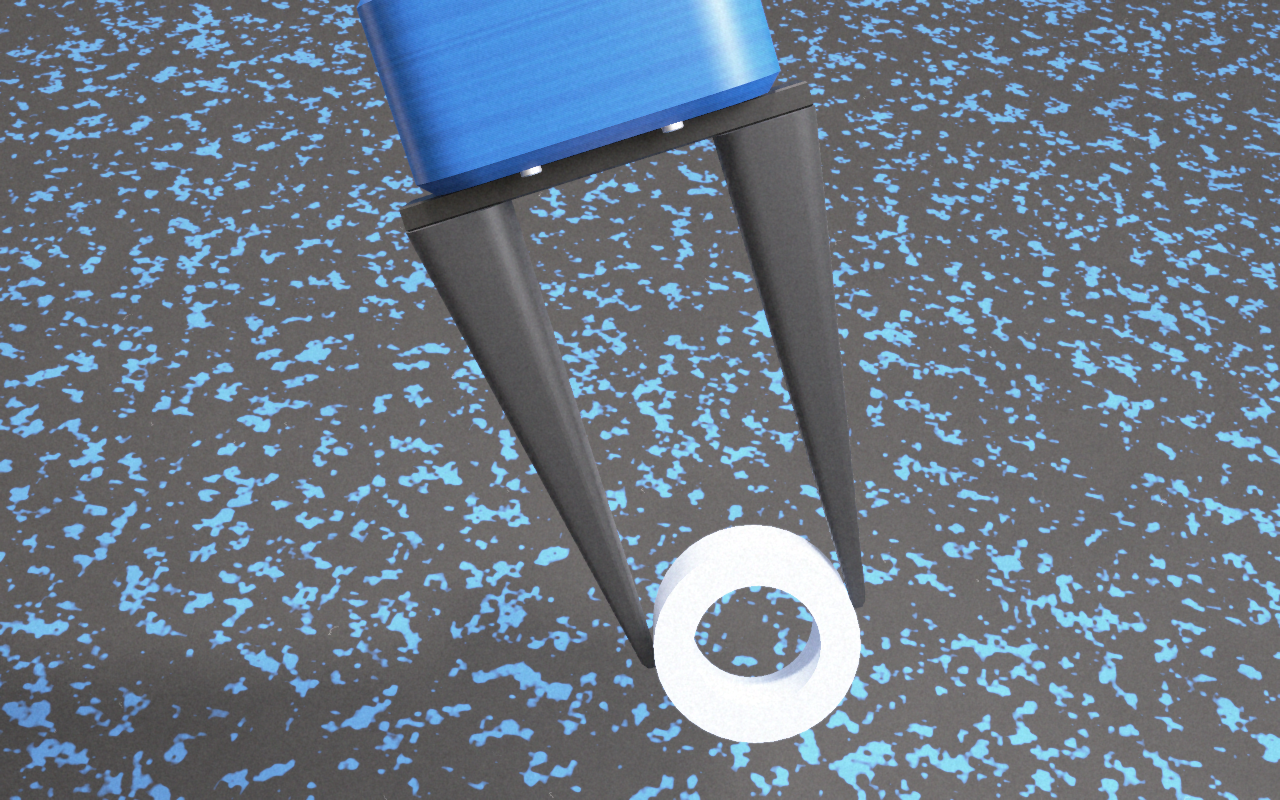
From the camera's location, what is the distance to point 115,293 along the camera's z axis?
88.3 cm

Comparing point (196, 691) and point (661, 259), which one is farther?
point (661, 259)

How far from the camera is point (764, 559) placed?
387 millimetres

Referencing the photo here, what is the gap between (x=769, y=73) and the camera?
35.6 cm

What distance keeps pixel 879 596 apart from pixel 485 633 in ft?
0.61

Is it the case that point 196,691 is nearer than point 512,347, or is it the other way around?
point 512,347

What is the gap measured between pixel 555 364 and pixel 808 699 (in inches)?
4.19

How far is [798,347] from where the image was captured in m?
0.37

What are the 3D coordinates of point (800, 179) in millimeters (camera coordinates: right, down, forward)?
(37, -51, 362)

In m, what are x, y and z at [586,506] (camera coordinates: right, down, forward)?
(-0.013, 0.026, 0.385)

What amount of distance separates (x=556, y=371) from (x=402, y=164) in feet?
2.16

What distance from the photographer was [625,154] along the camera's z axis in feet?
1.20

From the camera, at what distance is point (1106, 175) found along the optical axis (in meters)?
1.05

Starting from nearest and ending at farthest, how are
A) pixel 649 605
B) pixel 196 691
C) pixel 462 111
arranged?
pixel 462 111
pixel 196 691
pixel 649 605

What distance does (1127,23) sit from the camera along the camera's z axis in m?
1.22

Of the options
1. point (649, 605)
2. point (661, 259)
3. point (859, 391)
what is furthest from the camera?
point (661, 259)

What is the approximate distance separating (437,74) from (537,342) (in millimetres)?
67

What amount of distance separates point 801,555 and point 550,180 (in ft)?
0.36

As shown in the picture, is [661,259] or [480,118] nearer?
[480,118]

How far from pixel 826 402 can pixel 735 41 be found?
89mm

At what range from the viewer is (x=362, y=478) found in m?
0.78

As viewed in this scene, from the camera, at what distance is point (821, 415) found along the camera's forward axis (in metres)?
0.38

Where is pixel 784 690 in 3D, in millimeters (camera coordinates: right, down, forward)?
(37, 74, 400)
